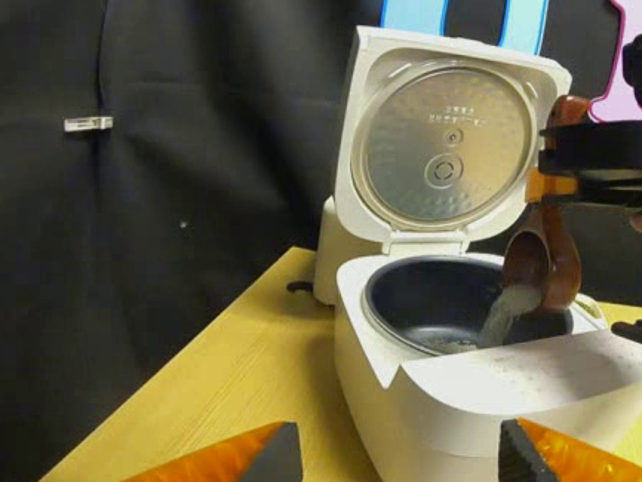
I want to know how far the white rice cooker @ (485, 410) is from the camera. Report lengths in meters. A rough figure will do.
0.25 m.
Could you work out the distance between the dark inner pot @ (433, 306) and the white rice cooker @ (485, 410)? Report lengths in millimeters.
269 mm.
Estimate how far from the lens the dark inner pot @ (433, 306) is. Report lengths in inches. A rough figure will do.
20 in.
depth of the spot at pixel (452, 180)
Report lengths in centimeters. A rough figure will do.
48 cm.
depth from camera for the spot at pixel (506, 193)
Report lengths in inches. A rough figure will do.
20 in.
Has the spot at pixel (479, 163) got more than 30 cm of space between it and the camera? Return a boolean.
True
